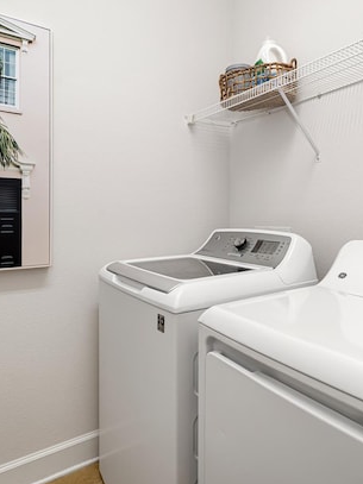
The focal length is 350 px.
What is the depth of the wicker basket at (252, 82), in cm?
160.1
